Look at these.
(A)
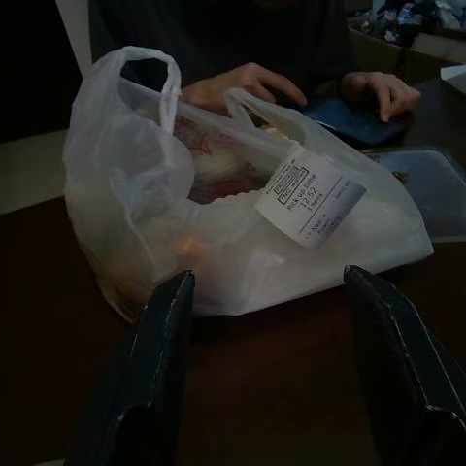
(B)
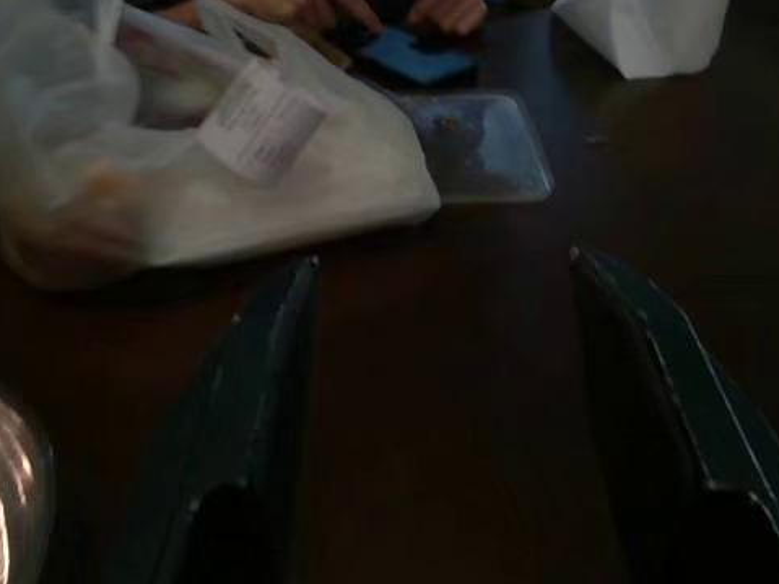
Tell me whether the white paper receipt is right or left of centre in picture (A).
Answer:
right
